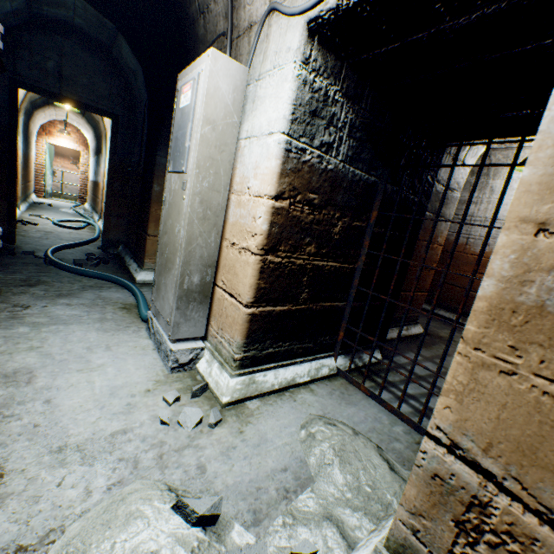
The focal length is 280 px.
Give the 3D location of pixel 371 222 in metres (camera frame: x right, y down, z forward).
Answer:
(0.72, -0.41, 2.12)

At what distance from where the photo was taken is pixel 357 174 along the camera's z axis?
1.92 m

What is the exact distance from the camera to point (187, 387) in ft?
5.87

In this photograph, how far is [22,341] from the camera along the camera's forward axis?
189 centimetres

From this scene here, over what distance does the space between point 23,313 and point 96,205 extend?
7.89 metres

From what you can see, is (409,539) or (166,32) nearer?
(409,539)

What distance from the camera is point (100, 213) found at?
24.4 ft

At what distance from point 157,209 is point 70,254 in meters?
1.76

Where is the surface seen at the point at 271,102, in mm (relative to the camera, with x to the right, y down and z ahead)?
(-31, -976, 1550)

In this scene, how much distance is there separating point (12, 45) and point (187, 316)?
4.52 m

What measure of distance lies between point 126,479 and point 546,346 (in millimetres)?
1509

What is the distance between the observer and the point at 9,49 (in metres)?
3.51

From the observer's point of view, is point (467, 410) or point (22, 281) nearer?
point (467, 410)

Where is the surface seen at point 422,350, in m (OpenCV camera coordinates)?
(1.77, 0.89, 3.36)

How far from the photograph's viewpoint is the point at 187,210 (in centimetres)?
172

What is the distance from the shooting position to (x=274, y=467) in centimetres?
135

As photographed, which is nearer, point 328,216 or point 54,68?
point 328,216

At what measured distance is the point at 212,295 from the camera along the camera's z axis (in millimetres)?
2039

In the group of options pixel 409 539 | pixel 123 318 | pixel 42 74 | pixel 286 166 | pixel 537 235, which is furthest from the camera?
pixel 42 74

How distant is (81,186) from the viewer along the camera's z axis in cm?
1147

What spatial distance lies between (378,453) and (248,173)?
177cm

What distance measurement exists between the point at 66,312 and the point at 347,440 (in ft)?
8.12

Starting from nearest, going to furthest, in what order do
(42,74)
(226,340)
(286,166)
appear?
1. (286,166)
2. (226,340)
3. (42,74)
